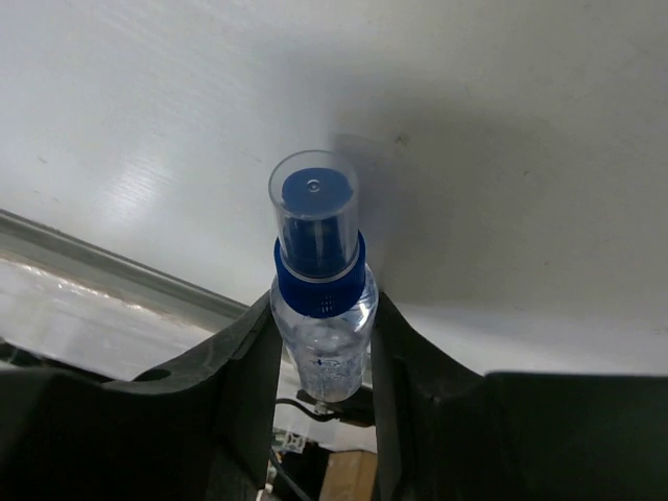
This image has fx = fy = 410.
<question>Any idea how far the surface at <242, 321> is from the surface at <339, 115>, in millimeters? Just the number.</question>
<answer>61</answer>
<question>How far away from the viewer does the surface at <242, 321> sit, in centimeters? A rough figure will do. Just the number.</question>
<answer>11</answer>
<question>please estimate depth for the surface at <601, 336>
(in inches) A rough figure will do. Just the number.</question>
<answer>5</answer>
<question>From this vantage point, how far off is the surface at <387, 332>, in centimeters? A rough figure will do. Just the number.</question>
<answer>10</answer>
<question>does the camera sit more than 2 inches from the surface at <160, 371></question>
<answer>Yes</answer>
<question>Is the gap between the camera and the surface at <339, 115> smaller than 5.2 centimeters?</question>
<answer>No</answer>
